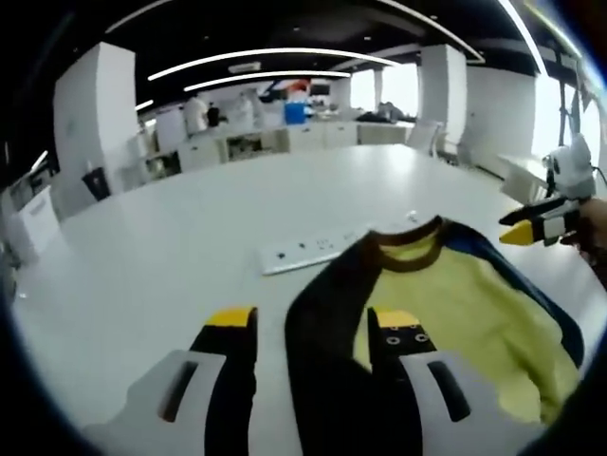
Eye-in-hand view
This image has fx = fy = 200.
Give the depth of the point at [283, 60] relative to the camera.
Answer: 170.7 inches
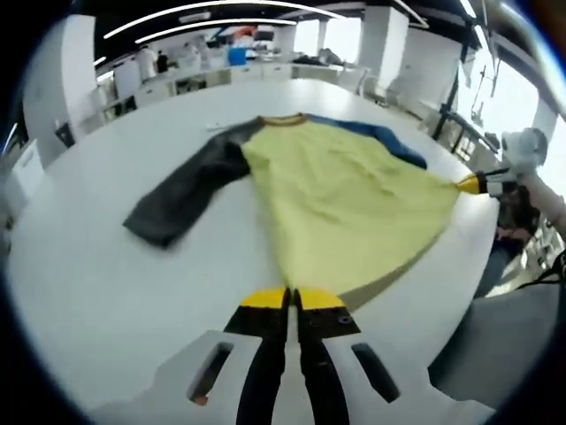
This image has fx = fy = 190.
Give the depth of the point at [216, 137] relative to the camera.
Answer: 13.4 inches
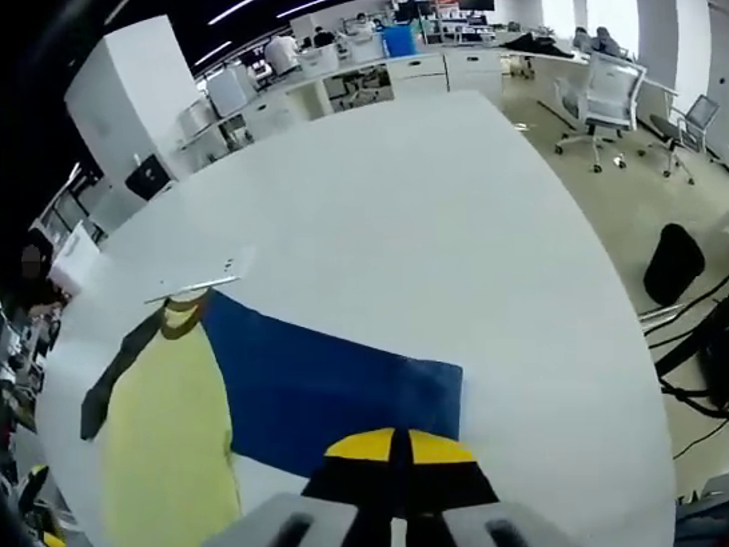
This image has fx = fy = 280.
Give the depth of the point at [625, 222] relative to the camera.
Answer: 40.3 inches
